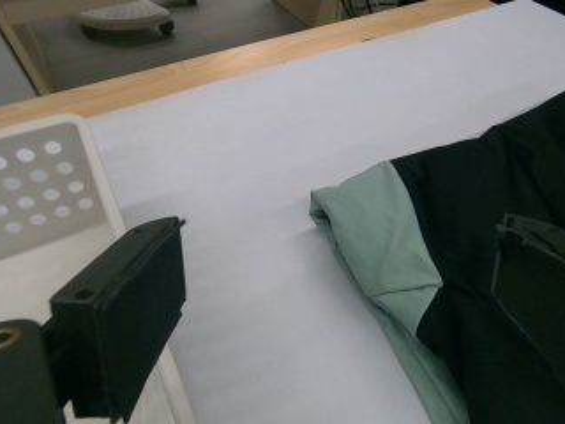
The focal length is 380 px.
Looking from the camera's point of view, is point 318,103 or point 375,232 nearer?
point 375,232

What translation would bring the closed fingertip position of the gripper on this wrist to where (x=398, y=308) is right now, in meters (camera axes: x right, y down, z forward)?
(0.048, 0.045, 0.091)

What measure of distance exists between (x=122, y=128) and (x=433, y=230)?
0.930ft

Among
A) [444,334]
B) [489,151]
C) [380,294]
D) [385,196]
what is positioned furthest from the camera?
[489,151]

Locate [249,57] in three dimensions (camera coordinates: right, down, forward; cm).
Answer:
(-4.0, -19.1, 47.4)

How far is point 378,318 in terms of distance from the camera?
231 mm

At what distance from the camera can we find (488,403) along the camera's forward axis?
0.566 feet

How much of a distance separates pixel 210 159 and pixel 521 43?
405 mm

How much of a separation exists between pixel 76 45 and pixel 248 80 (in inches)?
65.21

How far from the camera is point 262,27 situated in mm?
1792

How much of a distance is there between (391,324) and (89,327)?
19.7 cm

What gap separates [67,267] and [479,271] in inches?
10.06

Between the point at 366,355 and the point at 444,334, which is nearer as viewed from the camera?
the point at 444,334

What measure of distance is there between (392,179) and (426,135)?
12.3 cm

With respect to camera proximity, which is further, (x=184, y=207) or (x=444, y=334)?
(x=184, y=207)

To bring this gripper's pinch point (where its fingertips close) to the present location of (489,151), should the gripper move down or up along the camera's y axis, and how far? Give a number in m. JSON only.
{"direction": "up", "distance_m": 0.052}

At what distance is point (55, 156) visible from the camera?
23.7 cm

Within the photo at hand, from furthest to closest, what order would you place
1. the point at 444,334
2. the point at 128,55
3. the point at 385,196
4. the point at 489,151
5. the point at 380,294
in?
1. the point at 128,55
2. the point at 489,151
3. the point at 385,196
4. the point at 380,294
5. the point at 444,334

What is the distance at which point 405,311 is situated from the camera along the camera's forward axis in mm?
201

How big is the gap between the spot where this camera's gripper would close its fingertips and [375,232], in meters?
0.118

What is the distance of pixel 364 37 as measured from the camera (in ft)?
1.657

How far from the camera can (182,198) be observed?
298 millimetres

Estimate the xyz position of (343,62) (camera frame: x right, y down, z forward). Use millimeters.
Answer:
(68, -167, 425)

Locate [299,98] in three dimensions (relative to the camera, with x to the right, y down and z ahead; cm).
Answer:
(1.7, -11.4, 38.2)

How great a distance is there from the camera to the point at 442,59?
0.428 meters

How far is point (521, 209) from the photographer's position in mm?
243

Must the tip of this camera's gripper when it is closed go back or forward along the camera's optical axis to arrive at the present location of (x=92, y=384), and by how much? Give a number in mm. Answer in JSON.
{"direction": "back", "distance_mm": 48}
